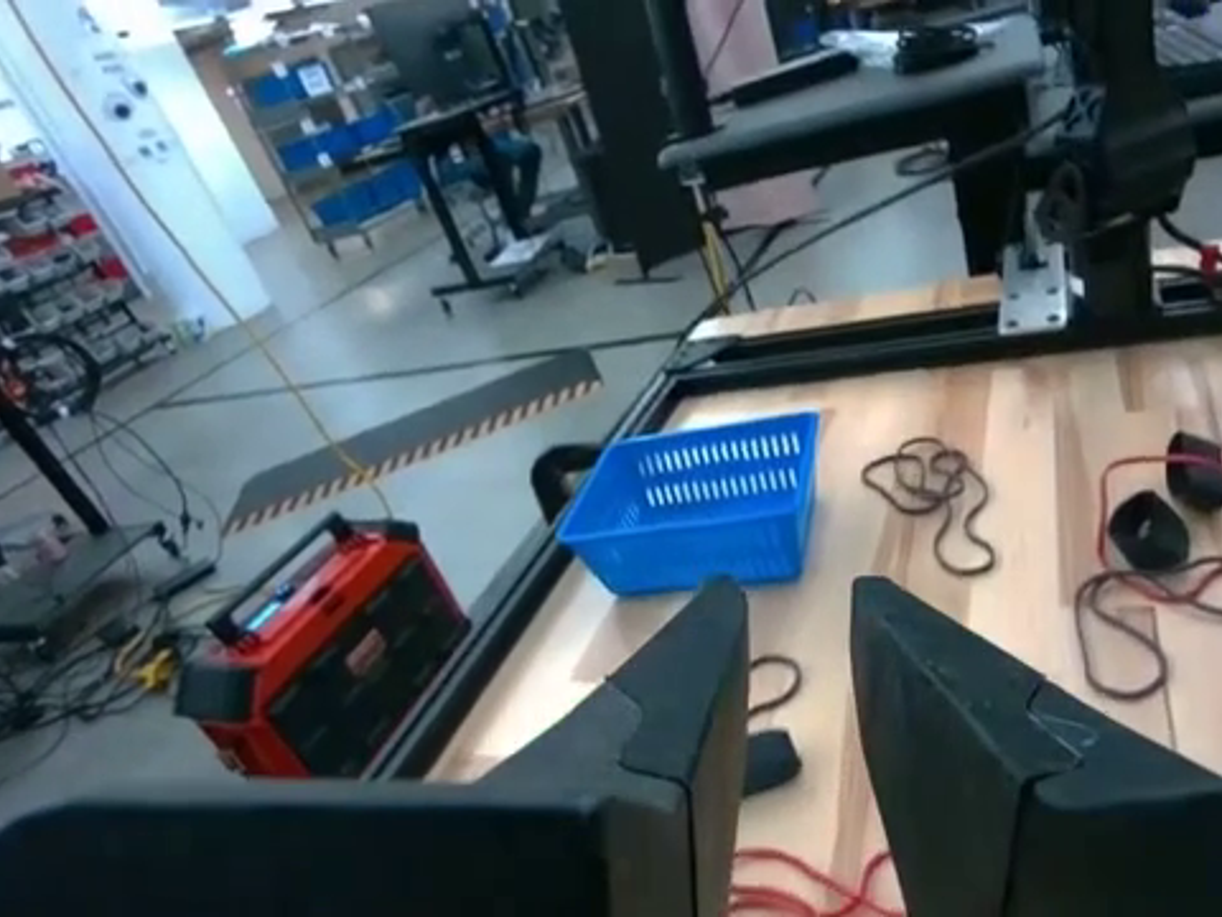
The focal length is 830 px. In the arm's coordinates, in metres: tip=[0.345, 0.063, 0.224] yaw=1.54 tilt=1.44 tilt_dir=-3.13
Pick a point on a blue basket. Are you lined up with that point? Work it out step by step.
Blue basket: at (642, 533)
Where the gripper would land if lowered straight down: below the picture
Error right in the picture ≈ -0.108 m
Error up in the picture ≈ 0.318 m
Picture right, in the arm's axes = (cos(yaw), sin(yaw)) = (cos(1.54), sin(1.54)) = (0.031, 1.000)
Picture up, in the arm's axes = (-sin(yaw), cos(yaw)) = (-1.000, 0.031)
Move = error right * picture right + error up * picture up = -0.108 * (0.031, 1.000) + 0.318 * (-1.000, 0.031) = (-0.321, -0.098) m
New position = tip + move = (0.345, 0.063) + (-0.321, -0.098) = (0.024, -0.035) m
Length of the move = sqrt((-0.321)^2 + (-0.098)^2) = 0.336 m
Lined up (within 0.02 m)? 0.336 >= 0.02, so no
